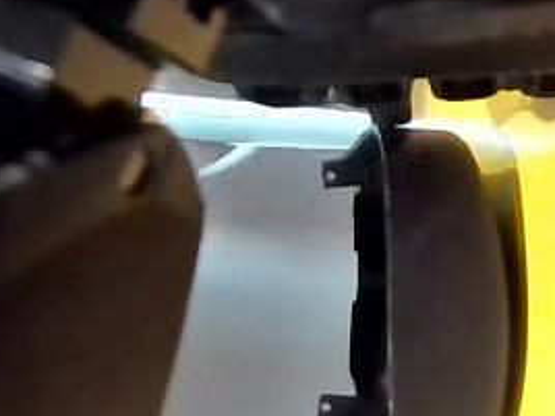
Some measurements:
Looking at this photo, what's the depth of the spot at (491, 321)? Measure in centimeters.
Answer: 13.5 cm
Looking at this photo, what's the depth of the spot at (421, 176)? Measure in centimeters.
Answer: 14.0 cm
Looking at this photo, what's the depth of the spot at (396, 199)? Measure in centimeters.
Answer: 13.7 cm
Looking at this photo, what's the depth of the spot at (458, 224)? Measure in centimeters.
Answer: 13.8 cm
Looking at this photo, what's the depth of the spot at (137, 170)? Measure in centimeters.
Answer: 6.3 cm
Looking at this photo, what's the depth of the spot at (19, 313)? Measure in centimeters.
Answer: 5.5 cm
